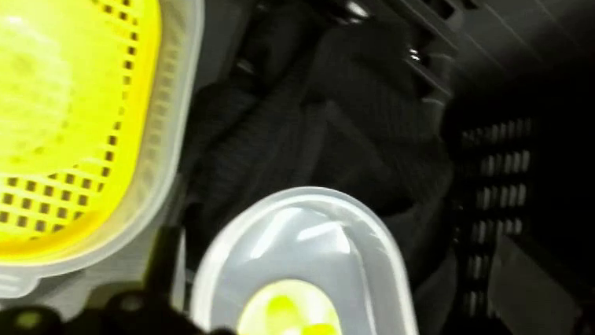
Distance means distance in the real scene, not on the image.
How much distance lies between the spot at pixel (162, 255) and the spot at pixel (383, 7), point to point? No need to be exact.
approximately 528 mm
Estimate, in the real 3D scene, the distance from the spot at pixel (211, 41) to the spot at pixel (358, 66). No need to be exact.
approximately 126 mm
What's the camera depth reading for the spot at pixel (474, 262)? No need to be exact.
approximately 643 mm
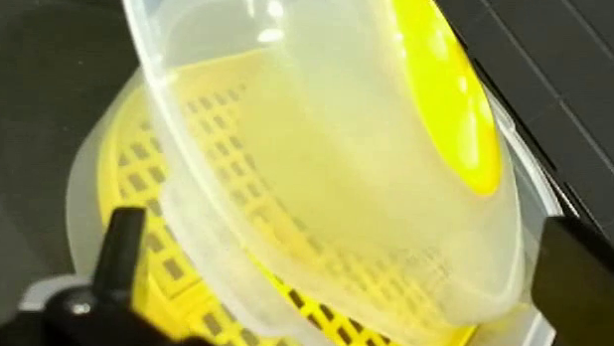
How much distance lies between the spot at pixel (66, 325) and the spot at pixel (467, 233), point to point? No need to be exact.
approximately 161 mm
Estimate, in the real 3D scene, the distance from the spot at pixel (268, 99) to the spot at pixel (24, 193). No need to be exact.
approximately 99 mm
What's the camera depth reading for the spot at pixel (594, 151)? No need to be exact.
approximately 571 mm
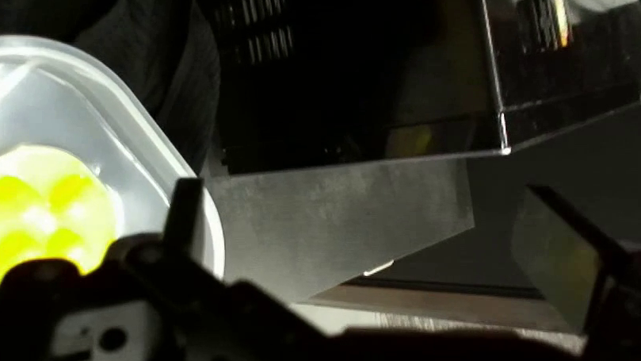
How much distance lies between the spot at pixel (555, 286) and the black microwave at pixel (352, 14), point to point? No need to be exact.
approximately 388 mm
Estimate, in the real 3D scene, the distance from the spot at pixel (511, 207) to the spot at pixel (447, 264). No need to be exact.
approximately 180 mm
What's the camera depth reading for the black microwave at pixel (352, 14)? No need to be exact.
approximately 498 mm
